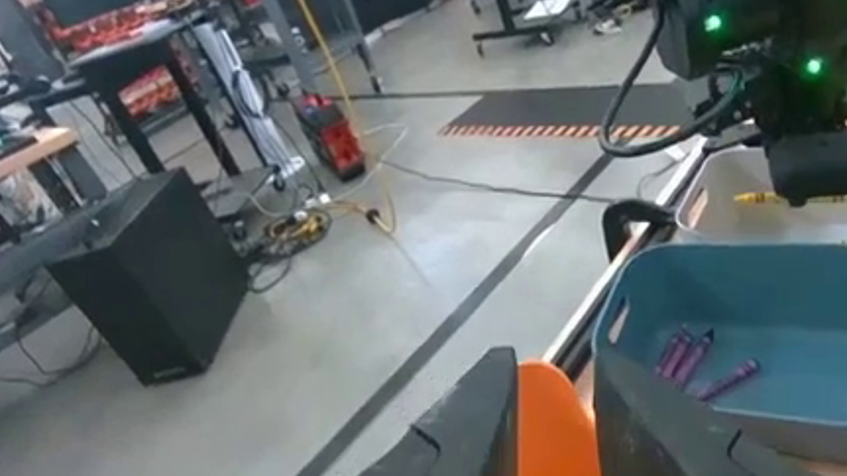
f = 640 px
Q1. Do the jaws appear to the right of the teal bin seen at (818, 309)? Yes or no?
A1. no

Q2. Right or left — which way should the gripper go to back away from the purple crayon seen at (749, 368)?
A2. left

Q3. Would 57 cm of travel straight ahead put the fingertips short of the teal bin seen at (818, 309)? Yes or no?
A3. no

